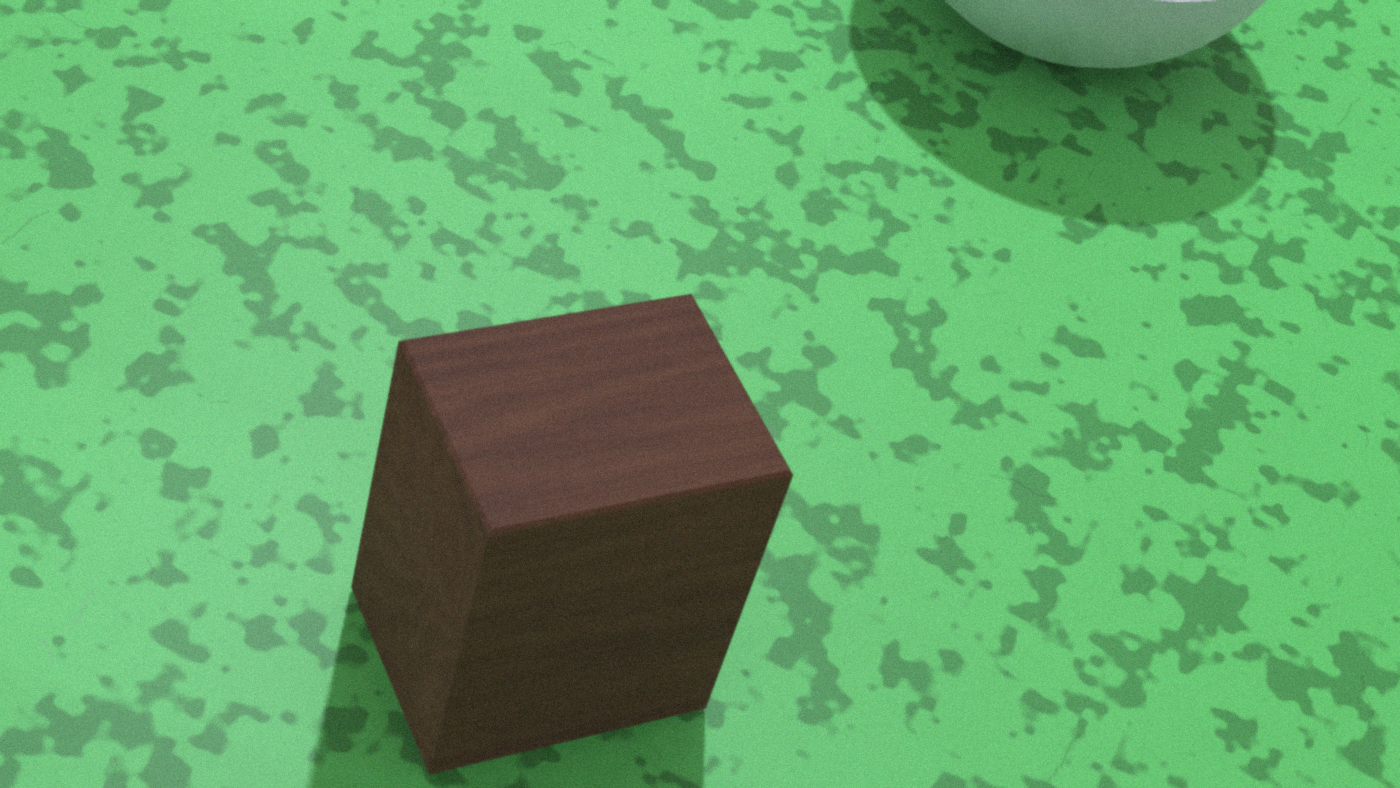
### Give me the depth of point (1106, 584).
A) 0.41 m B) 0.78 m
A) 0.41 m

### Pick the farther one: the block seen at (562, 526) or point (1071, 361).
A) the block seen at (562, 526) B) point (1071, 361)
B) point (1071, 361)

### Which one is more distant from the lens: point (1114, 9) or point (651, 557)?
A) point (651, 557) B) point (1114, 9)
B) point (1114, 9)

